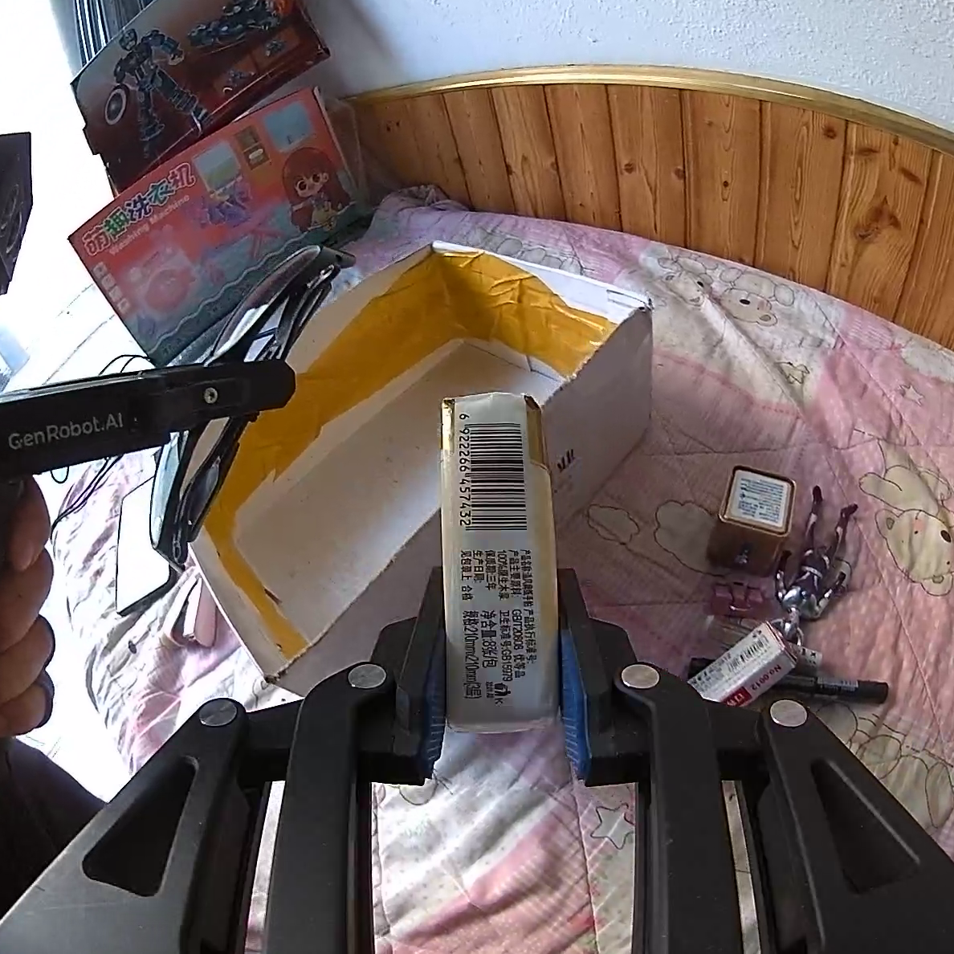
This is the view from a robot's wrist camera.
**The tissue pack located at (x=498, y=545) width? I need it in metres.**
about 0.023 m

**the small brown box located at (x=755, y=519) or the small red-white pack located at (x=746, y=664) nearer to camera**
the small red-white pack

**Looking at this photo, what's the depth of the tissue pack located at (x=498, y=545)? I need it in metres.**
about 0.100 m

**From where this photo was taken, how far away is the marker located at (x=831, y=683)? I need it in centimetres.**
about 21.8 cm

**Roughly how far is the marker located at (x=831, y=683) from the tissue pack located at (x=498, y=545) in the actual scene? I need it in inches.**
about 10.0 in

